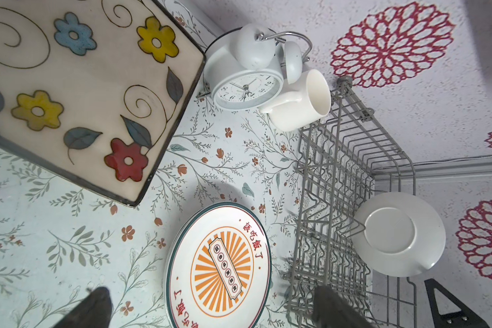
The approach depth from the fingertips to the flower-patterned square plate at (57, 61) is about 15.7 centimeters.
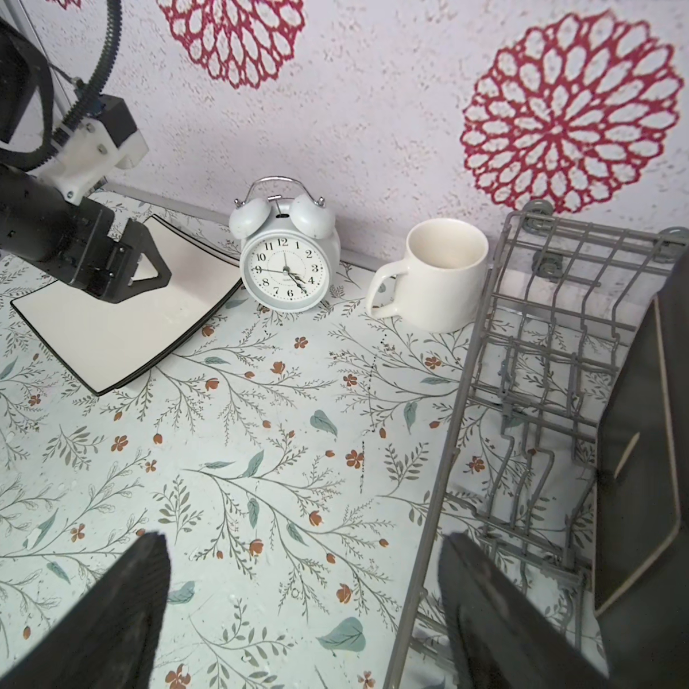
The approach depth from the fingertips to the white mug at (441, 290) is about 30.6 centimeters.
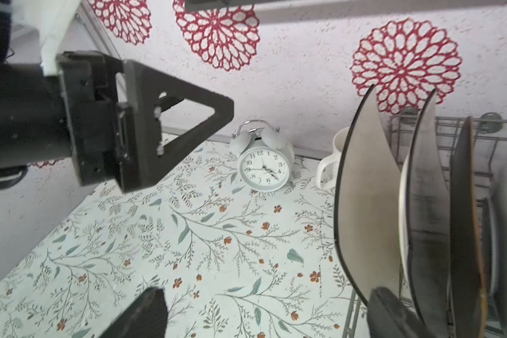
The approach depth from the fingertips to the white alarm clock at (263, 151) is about 39.4 centimeters.
